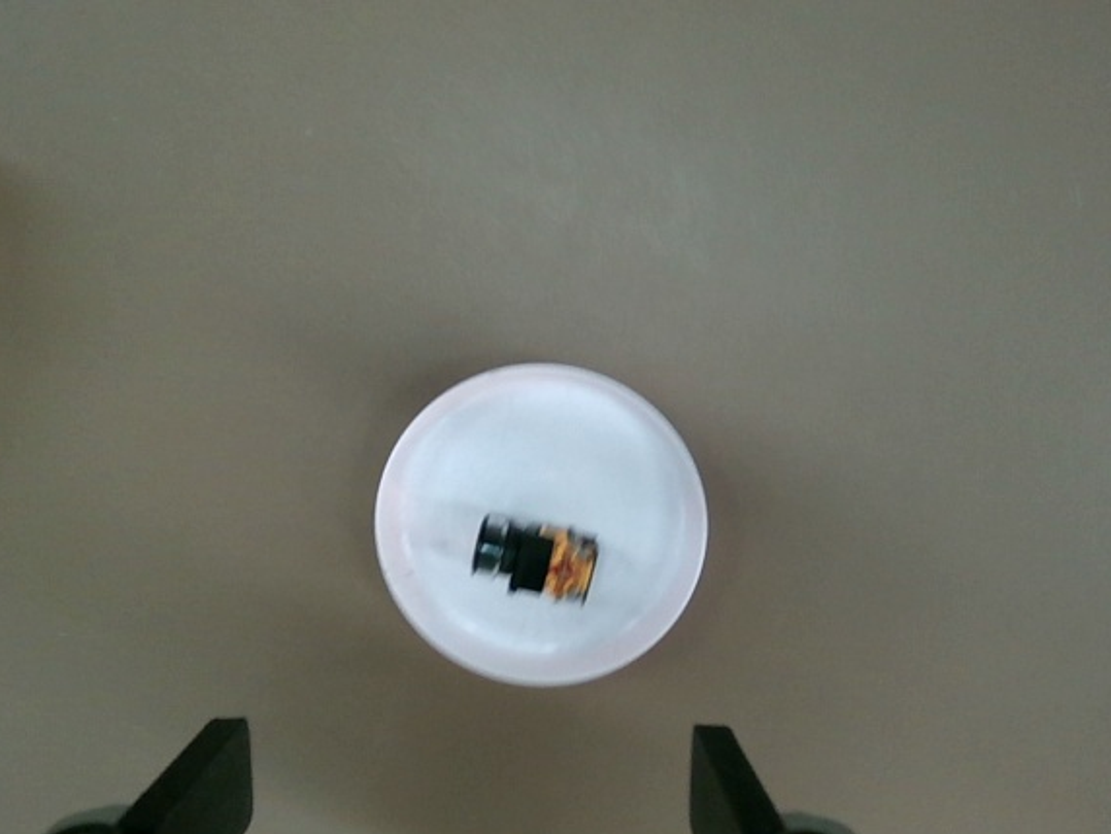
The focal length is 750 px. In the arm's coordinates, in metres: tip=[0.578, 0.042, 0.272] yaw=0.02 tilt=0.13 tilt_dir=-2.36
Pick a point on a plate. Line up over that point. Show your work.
Plate: pixel (542, 438)
Going straight down, the gripper lands at: (547, 478)
Error right in the image ≈ -0.003 m
Error up in the image ≈ 0.023 m
Image right, in the arm's axes = (cos(yaw), sin(yaw)) = (cos(0.02), sin(0.02)) = (1.000, 0.020)
Image up, in the arm's axes = (-sin(yaw), cos(yaw)) = (-0.020, 1.000)
Move = error right · image right + error up · image up = -0.003 · (1.000, 0.020) + 0.023 · (-0.020, 1.000) = (-0.003, 0.023) m
New position = tip + move = (0.578, 0.042) + (-0.003, 0.023) = (0.575, 0.065) m
Distance to move = √((-0.003)² + 0.023²) = 0.023 m
Lined up before the move (within 0.02 m)? 0.023 ≥ 0.02, so no
